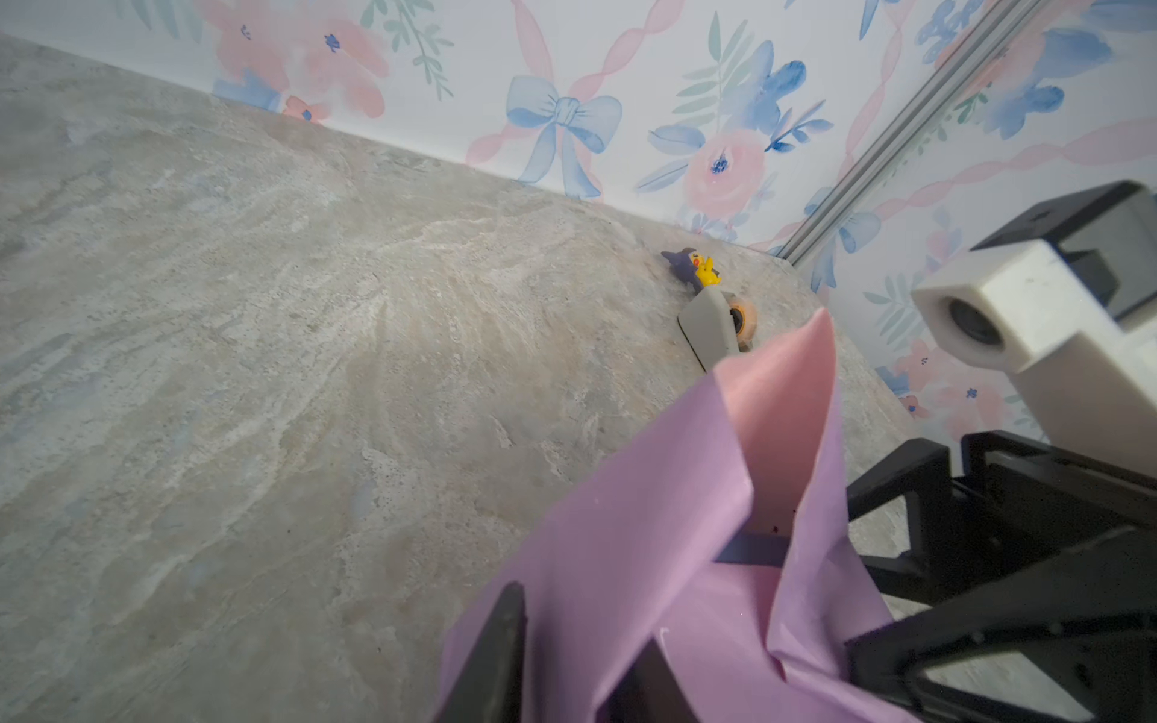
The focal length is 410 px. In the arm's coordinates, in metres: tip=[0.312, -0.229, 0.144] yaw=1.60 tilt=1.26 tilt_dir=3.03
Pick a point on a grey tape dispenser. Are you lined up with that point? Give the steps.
Grey tape dispenser: at (713, 326)
Going straight down, the gripper lands at: (565, 604)
Offset right in the image ≈ 0.205 m
Offset up in the image ≈ 0.287 m
Image right, in the arm's axes = (cos(yaw), sin(yaw)) = (cos(1.60), sin(1.60)) = (-0.029, 1.000)
Image up, in the arm's axes = (-sin(yaw), cos(yaw)) = (-1.000, -0.029)
Move = offset right × image right + offset up × image up = 0.205 × (-0.029, 1.000) + 0.287 × (-1.000, -0.029) = (-0.293, 0.197) m
Goal = tip + move = (0.312, -0.229) + (-0.293, 0.197) = (0.019, -0.032) m
Distance to move = √((-0.293)² + 0.197²) = 0.353 m
Lined up (within 0.02 m)? 0.353 ≥ 0.02, so no
